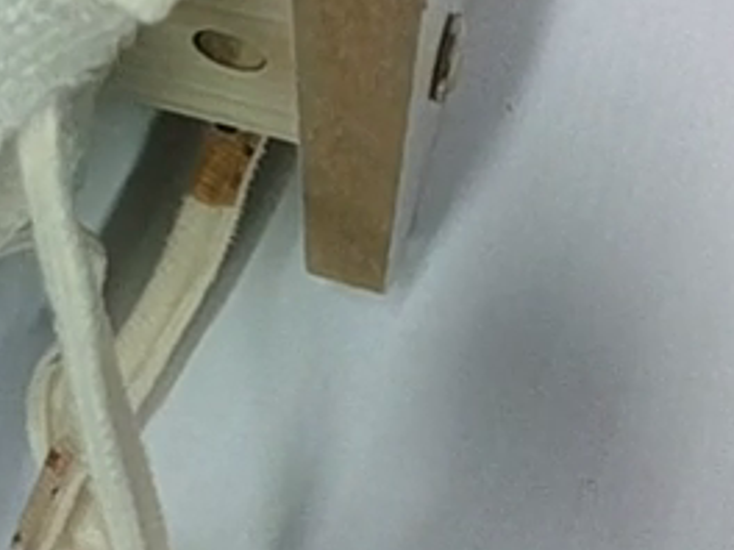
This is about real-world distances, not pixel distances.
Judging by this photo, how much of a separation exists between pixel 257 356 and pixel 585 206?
64 mm

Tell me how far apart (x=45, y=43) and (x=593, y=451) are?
0.359ft

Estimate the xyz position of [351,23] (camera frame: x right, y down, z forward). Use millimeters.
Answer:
(-1, -24, 89)

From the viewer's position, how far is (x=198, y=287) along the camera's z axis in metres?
0.161

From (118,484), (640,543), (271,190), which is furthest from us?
(271,190)

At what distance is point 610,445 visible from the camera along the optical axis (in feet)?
0.501

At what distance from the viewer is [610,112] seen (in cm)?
17.8

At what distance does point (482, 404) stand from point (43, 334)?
7.9 cm

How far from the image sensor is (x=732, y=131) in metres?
0.175

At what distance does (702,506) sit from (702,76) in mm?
83

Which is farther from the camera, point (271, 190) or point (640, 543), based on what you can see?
point (271, 190)

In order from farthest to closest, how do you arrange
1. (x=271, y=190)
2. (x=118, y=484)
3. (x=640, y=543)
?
(x=271, y=190) > (x=640, y=543) > (x=118, y=484)

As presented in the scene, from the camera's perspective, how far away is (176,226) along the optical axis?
6.38 inches

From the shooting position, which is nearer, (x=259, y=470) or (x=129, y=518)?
(x=129, y=518)

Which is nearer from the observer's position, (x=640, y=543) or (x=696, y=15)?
(x=640, y=543)

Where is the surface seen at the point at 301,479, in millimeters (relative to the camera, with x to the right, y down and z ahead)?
(-10, 33, 153)

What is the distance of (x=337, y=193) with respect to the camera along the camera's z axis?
0.389ft

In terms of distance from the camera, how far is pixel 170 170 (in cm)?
17.6

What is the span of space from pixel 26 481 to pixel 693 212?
5.01 inches

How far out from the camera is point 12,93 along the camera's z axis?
0.082 meters

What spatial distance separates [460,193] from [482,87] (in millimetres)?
24

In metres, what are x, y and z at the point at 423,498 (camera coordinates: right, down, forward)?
(0.010, 0.036, 0.151)

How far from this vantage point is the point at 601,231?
16.8 centimetres
